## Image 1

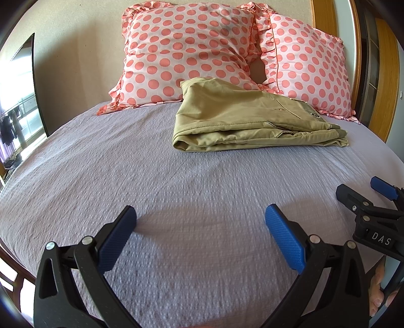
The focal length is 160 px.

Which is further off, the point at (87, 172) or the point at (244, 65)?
point at (244, 65)

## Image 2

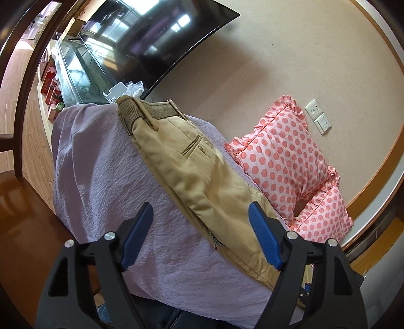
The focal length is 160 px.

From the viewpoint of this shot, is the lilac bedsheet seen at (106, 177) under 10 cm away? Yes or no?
no

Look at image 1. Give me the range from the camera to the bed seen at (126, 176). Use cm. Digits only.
14.9

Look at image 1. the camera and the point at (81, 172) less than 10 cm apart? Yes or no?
no

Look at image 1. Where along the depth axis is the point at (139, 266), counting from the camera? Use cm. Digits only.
8.0

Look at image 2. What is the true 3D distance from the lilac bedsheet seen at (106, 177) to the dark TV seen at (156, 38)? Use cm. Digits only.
76.7

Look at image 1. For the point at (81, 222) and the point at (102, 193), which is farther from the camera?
point at (102, 193)

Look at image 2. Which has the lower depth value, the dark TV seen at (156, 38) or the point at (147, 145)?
point at (147, 145)

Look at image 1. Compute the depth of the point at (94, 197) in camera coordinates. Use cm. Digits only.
12.3

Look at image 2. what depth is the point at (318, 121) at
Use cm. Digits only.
61.4

